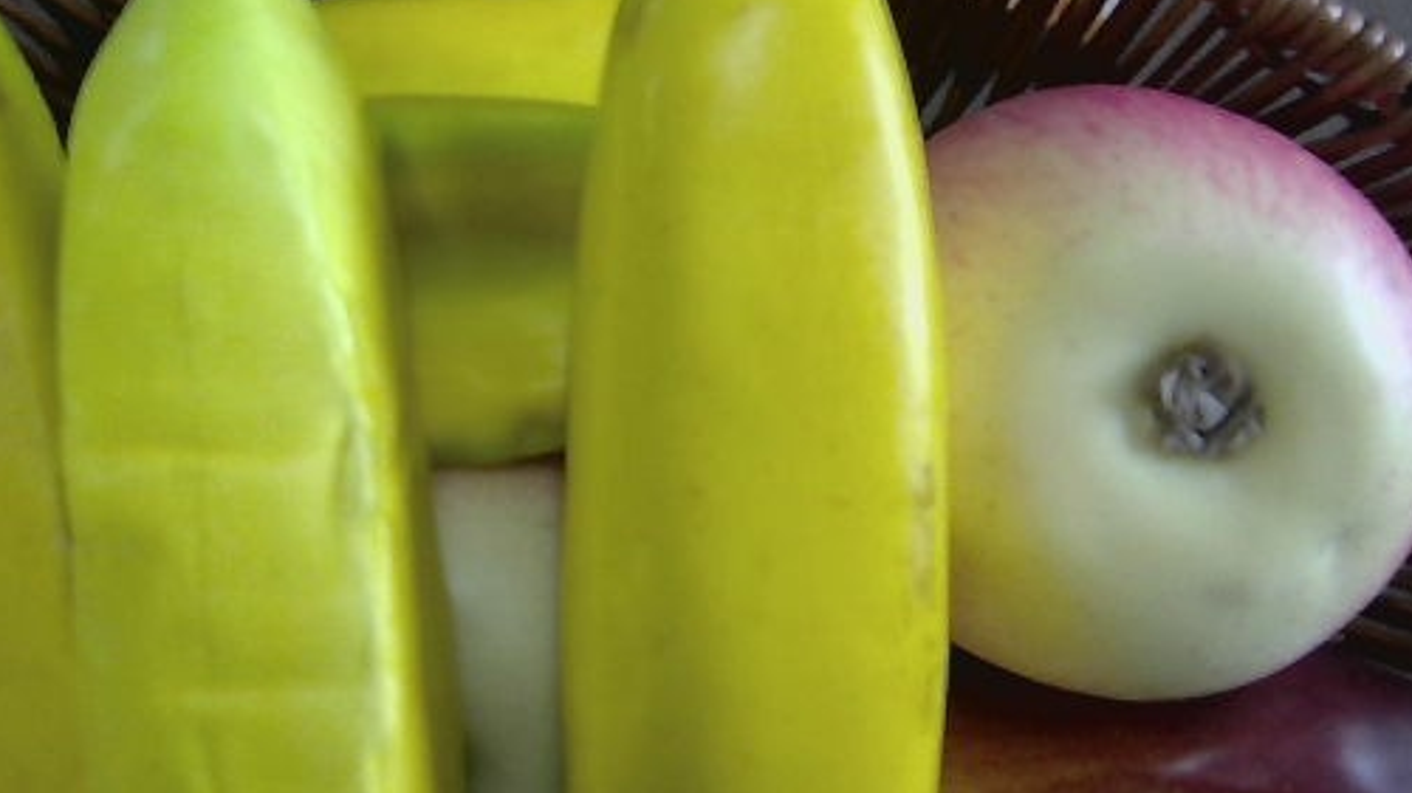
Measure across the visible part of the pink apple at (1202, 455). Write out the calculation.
Physical span ≈ 7.2 cm
Edges: (1185, 101), (1214, 690)
Span in the image = √((1214 − 1185)² + (690 − 101)²) = 590 px
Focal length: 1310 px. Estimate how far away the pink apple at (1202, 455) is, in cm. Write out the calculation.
Depth = focal length × physical span ÷ span in the image = 1310 × 7.2 ÷ 590 = 16.0 cm
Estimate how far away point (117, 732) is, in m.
0.126
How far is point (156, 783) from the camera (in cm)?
12.4
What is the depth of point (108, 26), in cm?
20.7
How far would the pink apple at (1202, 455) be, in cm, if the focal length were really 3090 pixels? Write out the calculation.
Depth = focal length × physical span ÷ span in the image = 3090 × 7.2 ÷ 590 = 37.7 cm
